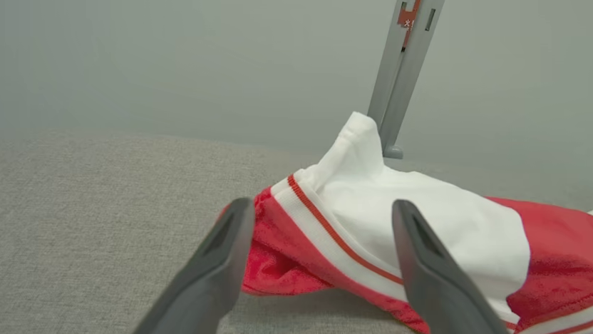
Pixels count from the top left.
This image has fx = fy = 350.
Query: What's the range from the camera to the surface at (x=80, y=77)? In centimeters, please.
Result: Its depth is about 62.8 cm.
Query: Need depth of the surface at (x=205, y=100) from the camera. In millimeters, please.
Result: Approximately 653 mm.
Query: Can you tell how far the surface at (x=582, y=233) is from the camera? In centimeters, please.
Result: About 21.3 cm.
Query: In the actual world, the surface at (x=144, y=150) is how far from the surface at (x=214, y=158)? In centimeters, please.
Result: Straight line: 6.8 cm.
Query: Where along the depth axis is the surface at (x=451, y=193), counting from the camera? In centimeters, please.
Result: The camera is 19.8 cm from the surface at (x=451, y=193).
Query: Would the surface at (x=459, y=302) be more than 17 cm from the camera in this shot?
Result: no
